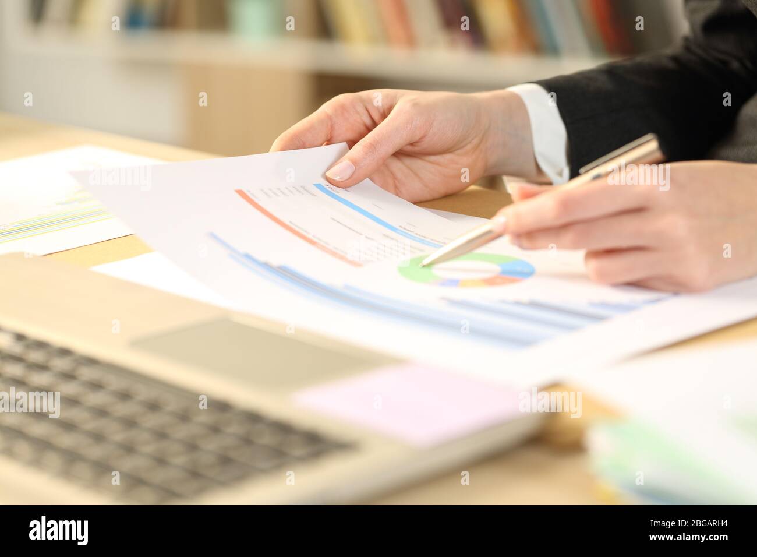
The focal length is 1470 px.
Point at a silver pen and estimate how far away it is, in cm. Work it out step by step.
Pixel: (587, 174)
Opposite edges: (421, 265), (657, 143)
Apparent span = sqrt((657 - 421)**2 + (265 - 143)**2) = 266 px
Physical span ~ 12.9 cm
Distance from the camera = focal length * physical span / apparent span = 1470 * 12.9 / 266 = 71.3 cm
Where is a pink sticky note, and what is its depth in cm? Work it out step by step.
Pixel: (413, 403)
Opposite edges: (294, 397), (517, 409)
Apparent span = sqrt((517 - 294)**2 + (409 - 397)**2) = 223 px
Physical span ~ 8.7 cm
Distance from the camera = focal length * physical span / apparent span = 1470 * 8.7 / 223 = 57.3 cm
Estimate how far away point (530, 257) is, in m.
0.758
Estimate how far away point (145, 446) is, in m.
0.538
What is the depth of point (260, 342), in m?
0.622
